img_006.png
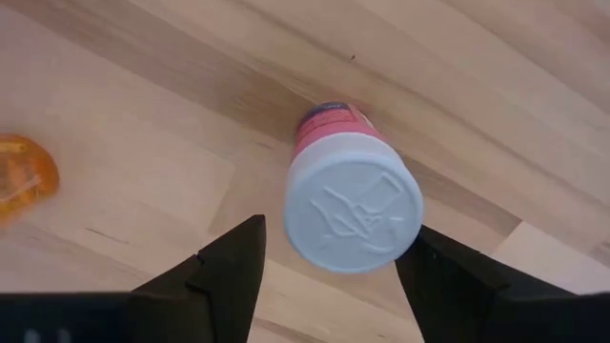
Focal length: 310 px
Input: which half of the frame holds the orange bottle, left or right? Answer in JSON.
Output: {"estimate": "left"}
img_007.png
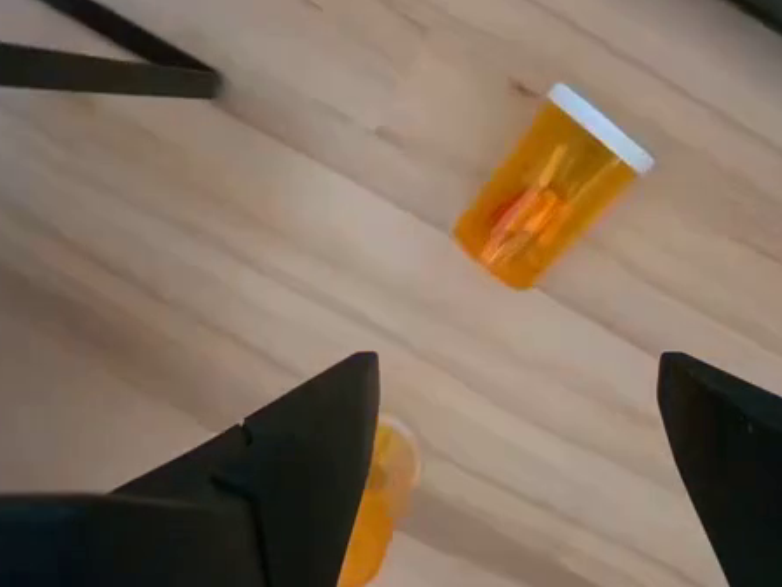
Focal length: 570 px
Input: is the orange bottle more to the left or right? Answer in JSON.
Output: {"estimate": "right"}
